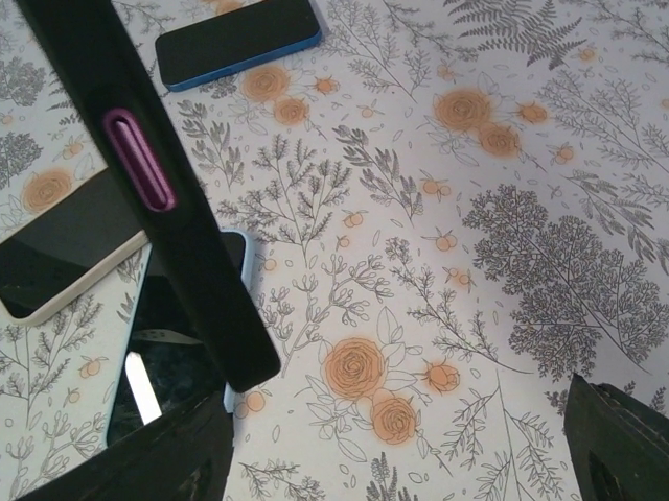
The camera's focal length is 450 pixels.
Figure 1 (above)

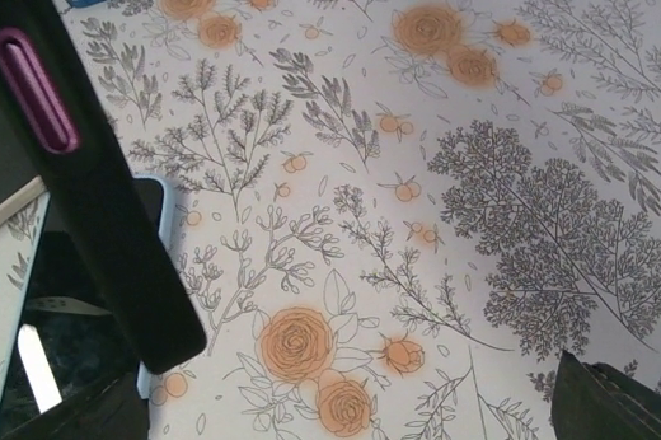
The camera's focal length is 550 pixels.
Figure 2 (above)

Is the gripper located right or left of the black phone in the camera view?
right
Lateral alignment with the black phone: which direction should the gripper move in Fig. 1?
left
